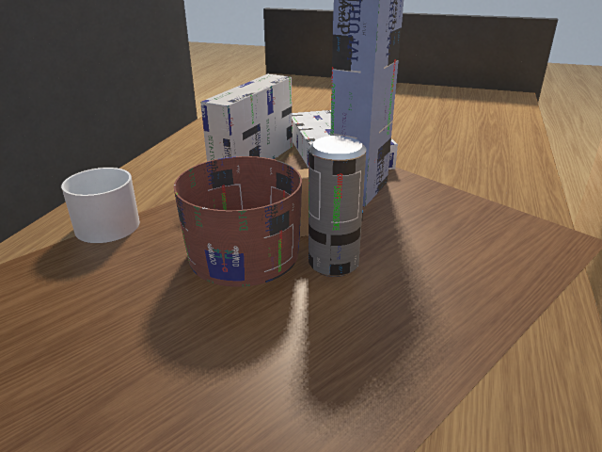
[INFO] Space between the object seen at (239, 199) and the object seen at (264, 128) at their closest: 11 cm
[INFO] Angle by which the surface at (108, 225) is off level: 89 degrees
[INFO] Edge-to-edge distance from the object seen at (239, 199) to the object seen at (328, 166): 1 cm
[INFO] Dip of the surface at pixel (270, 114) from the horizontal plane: 90 degrees
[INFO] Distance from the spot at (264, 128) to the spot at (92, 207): 28 cm
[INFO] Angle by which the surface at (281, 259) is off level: 86 degrees
